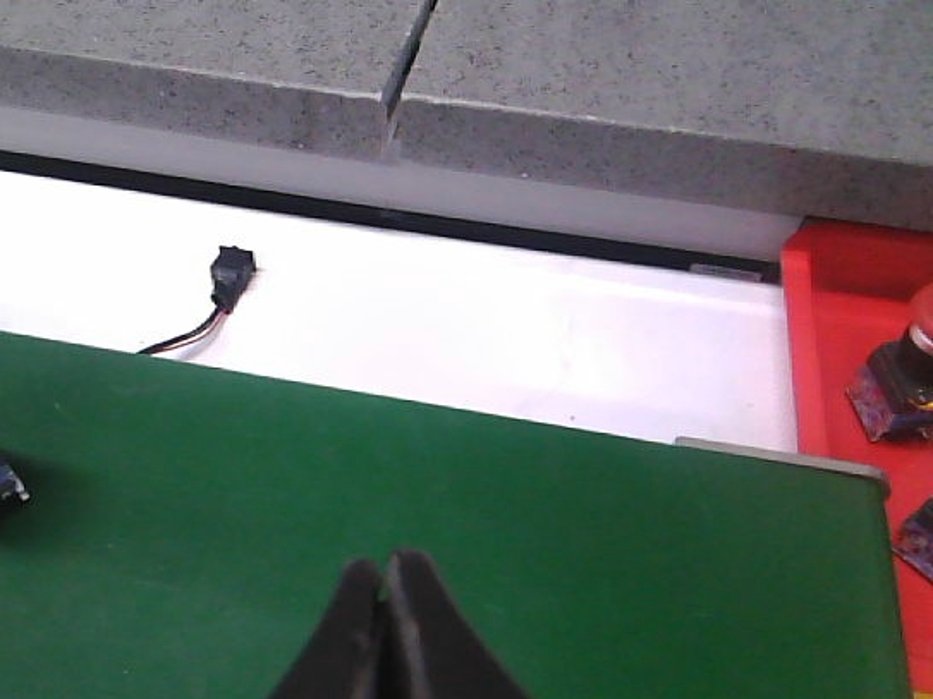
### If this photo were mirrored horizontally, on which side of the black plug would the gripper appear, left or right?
left

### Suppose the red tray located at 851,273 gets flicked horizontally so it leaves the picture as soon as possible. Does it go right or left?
right

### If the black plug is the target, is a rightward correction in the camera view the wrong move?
yes

